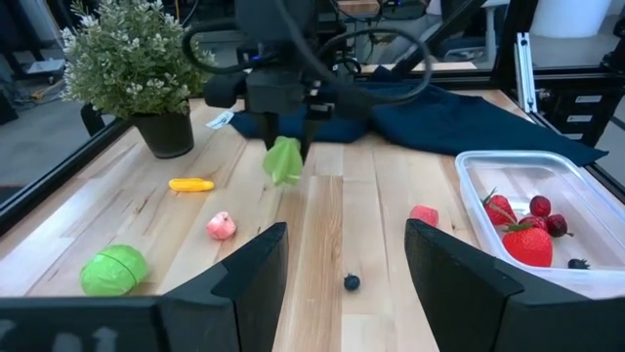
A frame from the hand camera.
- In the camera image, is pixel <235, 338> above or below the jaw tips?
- Below.
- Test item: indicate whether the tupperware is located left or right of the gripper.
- Right.
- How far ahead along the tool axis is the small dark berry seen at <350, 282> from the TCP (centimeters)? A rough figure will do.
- Roughly 14 centimetres.
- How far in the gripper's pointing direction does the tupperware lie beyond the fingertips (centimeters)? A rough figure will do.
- Roughly 28 centimetres.
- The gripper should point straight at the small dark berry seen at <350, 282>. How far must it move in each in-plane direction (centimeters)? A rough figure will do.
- Right: 2 centimetres; down: 13 centimetres.
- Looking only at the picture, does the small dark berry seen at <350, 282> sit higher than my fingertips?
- No.
